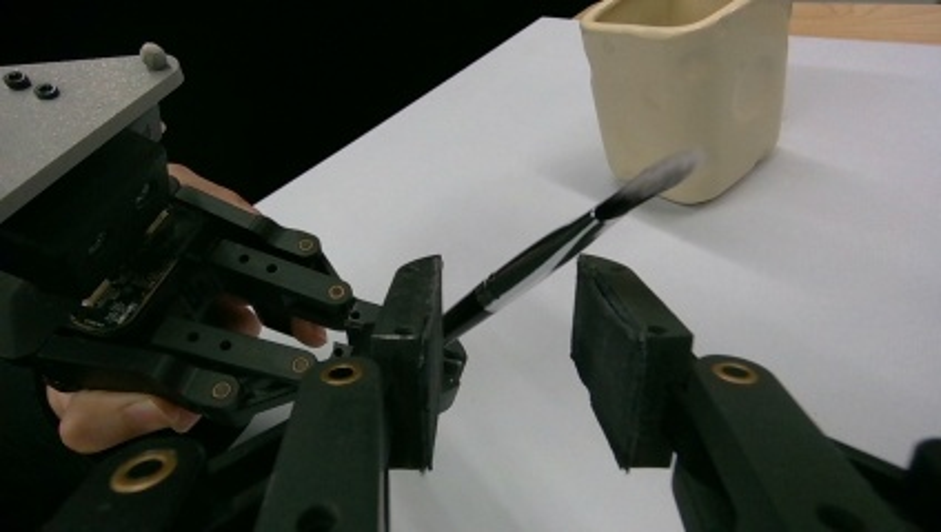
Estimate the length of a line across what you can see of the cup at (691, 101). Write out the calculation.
Physical size: about 9.8 cm
Endpoints: (595, 101), (782, 101)
Size in the image = 782 - 595 = 187 px
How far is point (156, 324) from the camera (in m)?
0.143
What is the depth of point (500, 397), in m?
0.241
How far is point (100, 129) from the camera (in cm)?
11.0
